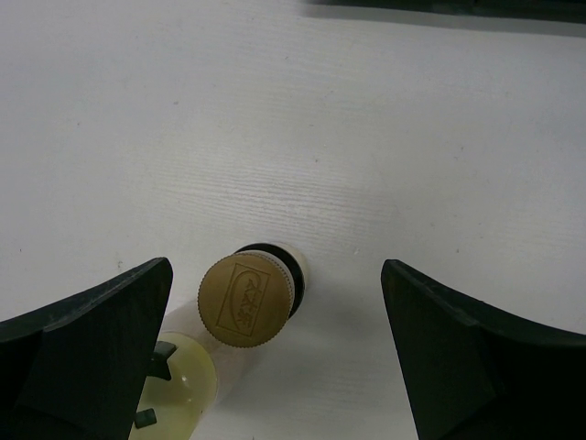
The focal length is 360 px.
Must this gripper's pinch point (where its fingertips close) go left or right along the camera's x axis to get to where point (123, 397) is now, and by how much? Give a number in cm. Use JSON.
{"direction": "left", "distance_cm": 4.5}

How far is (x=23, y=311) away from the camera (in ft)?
0.833

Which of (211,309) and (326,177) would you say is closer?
(211,309)

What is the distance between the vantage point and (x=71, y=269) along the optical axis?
0.839 ft

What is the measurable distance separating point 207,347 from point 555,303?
237mm

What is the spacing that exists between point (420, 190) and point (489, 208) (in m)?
0.051

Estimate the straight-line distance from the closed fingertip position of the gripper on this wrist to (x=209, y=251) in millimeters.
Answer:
118

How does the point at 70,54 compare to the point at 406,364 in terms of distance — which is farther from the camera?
the point at 70,54

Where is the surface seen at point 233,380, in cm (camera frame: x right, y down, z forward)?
(-3.5, 9.5, 21.8)

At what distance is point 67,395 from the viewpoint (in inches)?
3.21

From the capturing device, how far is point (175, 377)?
0.146 meters

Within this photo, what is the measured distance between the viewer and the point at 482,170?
0.841 ft

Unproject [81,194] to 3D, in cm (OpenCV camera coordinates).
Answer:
(-15.2, -2.2, 26.0)

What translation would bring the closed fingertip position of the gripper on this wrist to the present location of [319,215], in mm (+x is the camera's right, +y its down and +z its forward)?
(26, -24, 106)

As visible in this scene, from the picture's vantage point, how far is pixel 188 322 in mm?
205

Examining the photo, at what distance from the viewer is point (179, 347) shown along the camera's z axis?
16.0 cm

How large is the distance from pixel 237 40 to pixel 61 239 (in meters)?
0.196

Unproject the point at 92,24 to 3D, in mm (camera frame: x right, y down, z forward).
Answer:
(-151, -154, 272)

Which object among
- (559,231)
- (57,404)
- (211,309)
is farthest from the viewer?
(559,231)

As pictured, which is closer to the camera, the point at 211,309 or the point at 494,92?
the point at 211,309

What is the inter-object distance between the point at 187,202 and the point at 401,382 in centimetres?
19.6

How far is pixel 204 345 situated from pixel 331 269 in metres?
0.107

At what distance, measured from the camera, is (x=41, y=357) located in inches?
2.87

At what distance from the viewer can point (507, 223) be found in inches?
9.95

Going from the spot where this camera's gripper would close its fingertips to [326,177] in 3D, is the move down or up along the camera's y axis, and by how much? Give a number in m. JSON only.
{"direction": "up", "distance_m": 0.051}

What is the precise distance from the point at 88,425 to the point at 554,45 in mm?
355

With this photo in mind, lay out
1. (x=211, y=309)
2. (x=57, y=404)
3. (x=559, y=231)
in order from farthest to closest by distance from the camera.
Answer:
(x=559, y=231) > (x=211, y=309) > (x=57, y=404)
